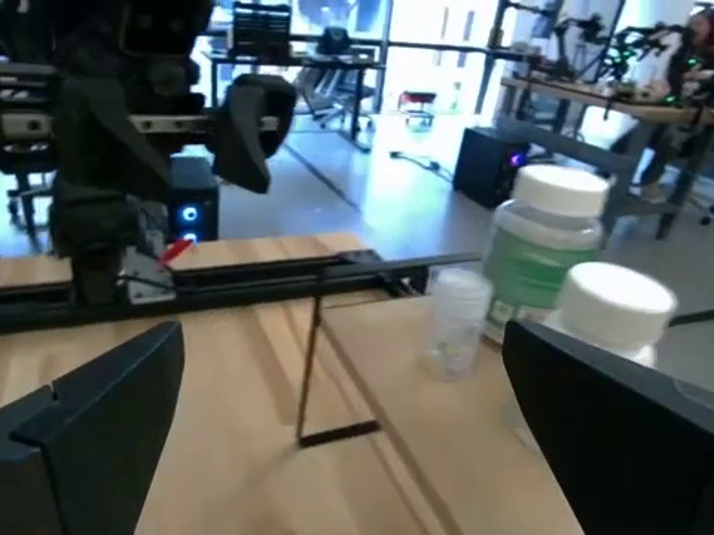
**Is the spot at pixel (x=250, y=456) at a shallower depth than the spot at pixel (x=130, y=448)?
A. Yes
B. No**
B.

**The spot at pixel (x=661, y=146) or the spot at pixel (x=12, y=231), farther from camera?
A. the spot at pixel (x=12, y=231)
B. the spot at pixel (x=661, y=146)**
B.

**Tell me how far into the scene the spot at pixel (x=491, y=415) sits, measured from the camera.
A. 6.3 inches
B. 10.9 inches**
B.

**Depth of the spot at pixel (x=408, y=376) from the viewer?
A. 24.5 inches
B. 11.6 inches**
B.

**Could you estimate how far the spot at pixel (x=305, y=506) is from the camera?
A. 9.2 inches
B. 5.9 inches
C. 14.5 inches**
C.

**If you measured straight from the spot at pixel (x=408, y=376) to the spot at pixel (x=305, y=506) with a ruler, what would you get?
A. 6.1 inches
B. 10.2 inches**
A.

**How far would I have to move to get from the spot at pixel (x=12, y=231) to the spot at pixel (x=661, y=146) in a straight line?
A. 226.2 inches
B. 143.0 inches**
B.

